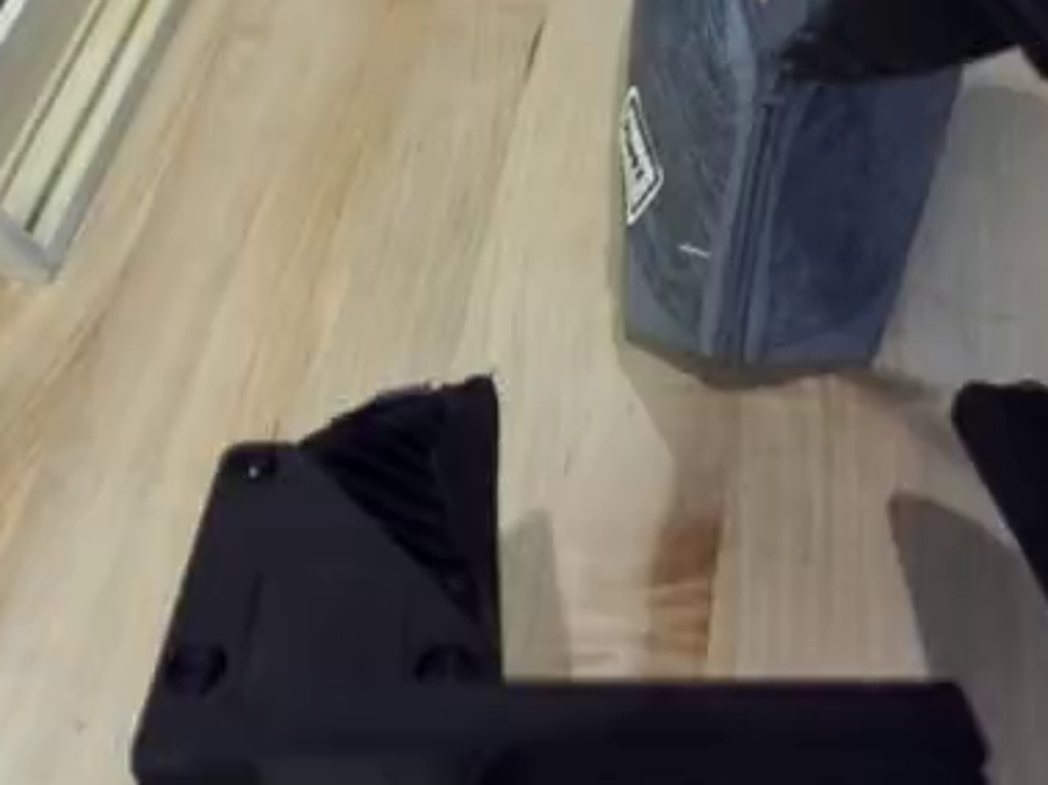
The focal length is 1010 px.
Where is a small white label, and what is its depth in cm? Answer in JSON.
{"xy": [640, 164], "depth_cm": 29.8}
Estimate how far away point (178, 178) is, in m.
0.393
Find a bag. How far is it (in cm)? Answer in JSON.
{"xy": [775, 161], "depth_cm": 24.1}
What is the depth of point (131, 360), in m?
0.357
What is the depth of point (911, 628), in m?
0.265
